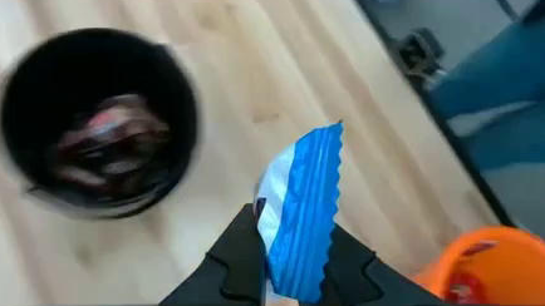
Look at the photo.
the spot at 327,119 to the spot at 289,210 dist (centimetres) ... 42.5
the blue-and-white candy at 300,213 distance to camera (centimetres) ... 7.8
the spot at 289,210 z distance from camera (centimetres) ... 8.0
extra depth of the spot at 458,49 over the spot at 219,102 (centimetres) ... 148.8
